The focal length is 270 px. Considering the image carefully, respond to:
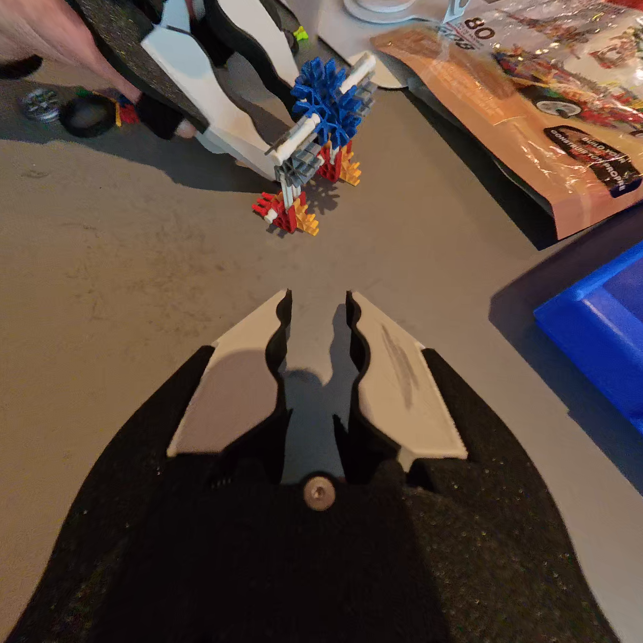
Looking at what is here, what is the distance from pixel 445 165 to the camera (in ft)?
0.698

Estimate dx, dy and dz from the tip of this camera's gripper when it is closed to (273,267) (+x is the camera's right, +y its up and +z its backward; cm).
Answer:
(-3.3, 2.3, -3.4)

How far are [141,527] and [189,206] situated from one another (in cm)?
21.0

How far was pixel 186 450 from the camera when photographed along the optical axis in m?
0.063

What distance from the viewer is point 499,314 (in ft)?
0.564

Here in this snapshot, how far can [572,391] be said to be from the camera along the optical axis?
0.155 m

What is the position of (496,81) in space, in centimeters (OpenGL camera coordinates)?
(14.1, 19.3, -21.7)

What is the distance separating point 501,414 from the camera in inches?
6.00

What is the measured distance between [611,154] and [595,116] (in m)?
0.056

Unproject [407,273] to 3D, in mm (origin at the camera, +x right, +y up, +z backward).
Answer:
(58, 32, -183)

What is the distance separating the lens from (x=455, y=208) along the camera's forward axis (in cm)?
19.9

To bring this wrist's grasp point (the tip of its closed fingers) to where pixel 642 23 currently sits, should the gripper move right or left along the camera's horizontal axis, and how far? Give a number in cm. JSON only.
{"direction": "right", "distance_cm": 29.7}

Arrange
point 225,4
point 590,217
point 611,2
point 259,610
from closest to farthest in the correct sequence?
point 259,610
point 225,4
point 590,217
point 611,2

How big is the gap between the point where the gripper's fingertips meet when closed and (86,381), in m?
0.151

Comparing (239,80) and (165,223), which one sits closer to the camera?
(165,223)

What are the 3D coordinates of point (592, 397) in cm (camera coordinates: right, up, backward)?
(15.5, -4.3, -15.4)

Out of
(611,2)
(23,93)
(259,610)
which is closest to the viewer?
(259,610)

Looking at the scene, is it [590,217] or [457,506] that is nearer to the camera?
[457,506]

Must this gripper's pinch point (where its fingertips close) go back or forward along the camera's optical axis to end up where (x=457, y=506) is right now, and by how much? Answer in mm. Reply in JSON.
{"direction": "back", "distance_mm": 103}

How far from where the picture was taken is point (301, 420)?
154 mm

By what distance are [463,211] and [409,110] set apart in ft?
0.365

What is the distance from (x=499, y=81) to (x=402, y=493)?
1.012 feet

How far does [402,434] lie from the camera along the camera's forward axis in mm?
67

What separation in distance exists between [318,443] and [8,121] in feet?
1.233

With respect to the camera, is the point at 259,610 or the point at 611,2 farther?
the point at 611,2

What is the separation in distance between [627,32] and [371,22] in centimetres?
23.2

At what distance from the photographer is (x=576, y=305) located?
120 mm
